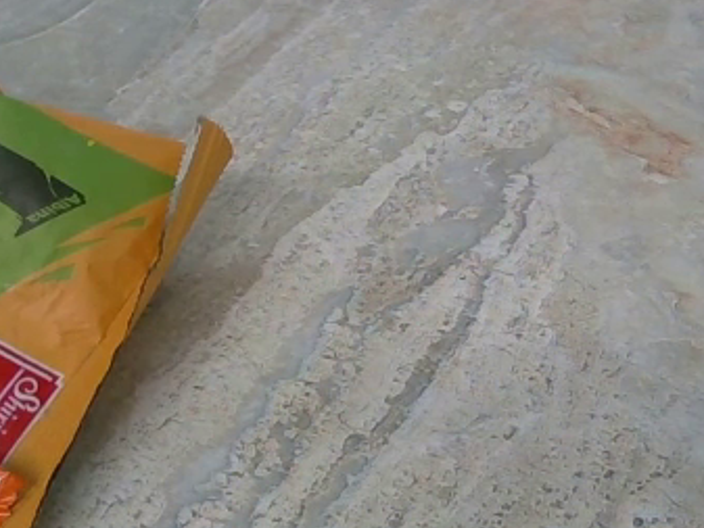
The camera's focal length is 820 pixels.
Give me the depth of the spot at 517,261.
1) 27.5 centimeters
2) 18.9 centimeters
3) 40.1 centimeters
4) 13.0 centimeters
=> 2
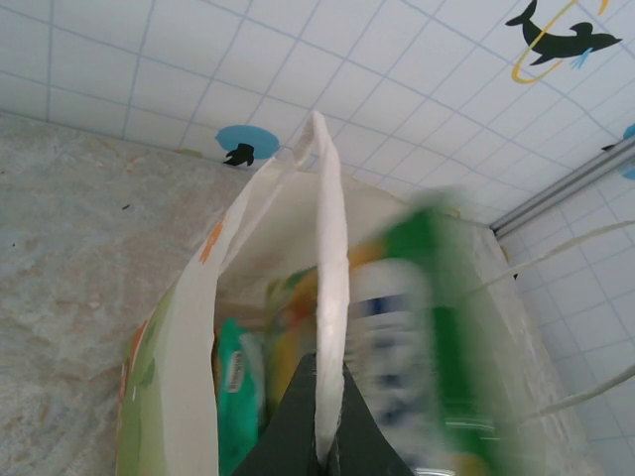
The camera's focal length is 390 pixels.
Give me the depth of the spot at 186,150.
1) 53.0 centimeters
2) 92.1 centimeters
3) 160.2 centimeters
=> 1
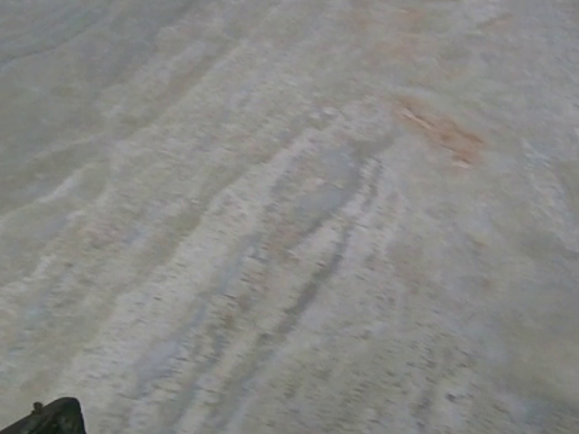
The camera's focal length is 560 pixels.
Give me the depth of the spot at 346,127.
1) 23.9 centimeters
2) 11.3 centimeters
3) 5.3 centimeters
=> 1
